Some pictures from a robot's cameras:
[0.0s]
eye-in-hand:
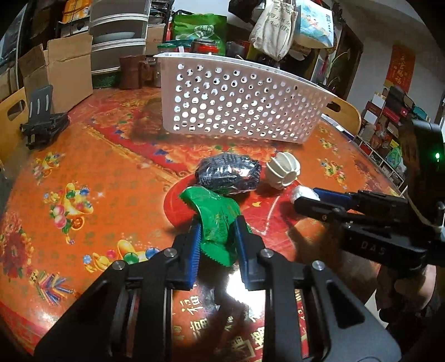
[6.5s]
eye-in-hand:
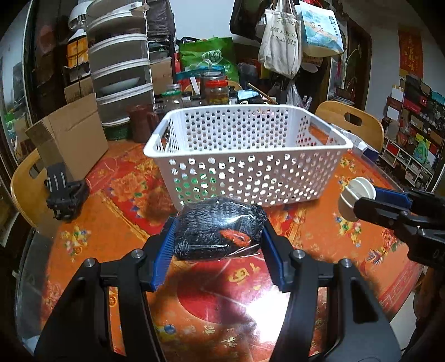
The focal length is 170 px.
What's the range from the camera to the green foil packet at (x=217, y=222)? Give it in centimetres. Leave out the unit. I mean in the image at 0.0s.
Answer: 11.6
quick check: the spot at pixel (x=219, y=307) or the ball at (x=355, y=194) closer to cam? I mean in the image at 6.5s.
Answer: ball at (x=355, y=194)
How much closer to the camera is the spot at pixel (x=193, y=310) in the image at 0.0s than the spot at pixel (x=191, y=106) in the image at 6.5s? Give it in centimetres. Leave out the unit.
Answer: 50.8
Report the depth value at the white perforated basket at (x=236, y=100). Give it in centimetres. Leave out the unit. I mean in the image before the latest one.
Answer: 24.7
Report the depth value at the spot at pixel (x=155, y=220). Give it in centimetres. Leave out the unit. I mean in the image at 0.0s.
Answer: 16.9
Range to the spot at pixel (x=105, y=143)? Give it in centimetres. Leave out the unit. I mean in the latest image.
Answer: 52.6
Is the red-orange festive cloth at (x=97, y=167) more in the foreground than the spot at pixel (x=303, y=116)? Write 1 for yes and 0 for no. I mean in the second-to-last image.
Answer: 1
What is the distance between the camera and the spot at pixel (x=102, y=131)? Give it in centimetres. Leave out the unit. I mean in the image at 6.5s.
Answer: 50.1
